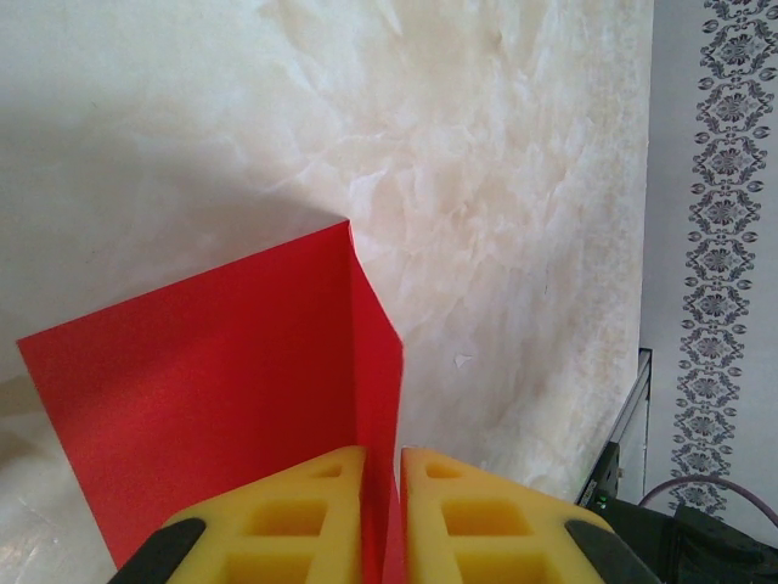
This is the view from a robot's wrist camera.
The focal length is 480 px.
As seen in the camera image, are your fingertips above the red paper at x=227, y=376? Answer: Nope.
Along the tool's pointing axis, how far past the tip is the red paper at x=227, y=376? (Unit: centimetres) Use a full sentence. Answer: The along-axis distance from the fingertips to the red paper at x=227, y=376 works out to 3.5 centimetres.
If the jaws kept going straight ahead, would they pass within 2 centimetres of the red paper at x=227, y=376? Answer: nope
